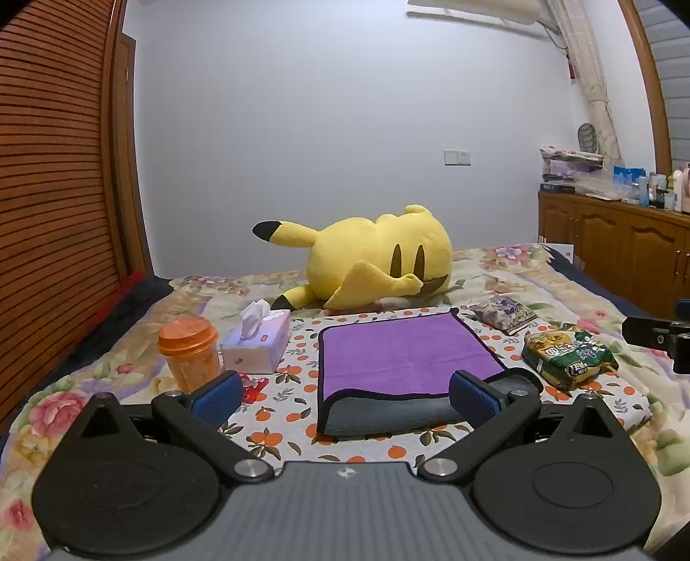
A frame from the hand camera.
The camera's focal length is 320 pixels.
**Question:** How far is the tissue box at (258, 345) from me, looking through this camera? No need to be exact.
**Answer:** 0.51 meters

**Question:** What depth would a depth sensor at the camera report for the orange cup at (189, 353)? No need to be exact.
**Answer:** 0.35 meters

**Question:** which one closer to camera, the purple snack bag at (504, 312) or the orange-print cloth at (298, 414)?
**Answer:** the orange-print cloth

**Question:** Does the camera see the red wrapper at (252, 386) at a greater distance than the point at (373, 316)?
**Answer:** no

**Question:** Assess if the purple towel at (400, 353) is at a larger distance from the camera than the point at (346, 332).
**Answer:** no

